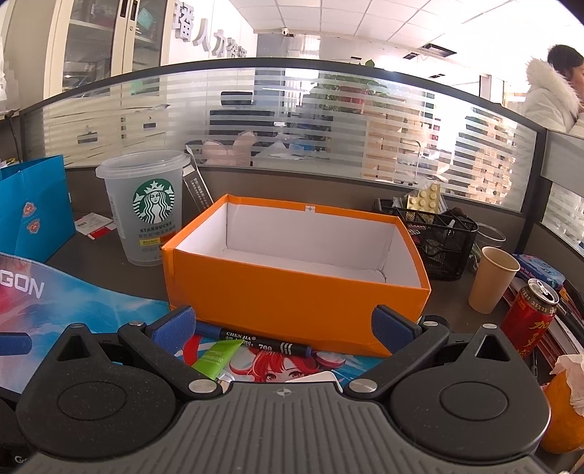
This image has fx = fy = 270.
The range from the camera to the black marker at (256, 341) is 29.5 centimetres.
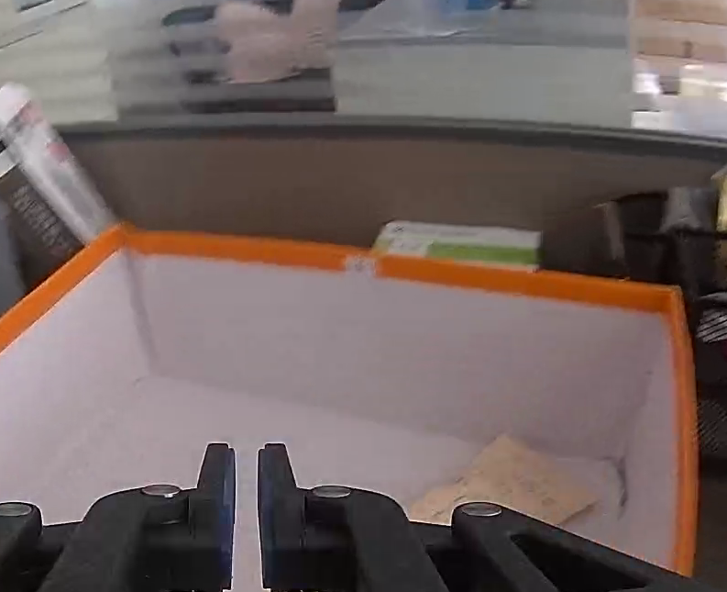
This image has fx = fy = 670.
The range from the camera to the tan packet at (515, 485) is 30.1 centimetres.
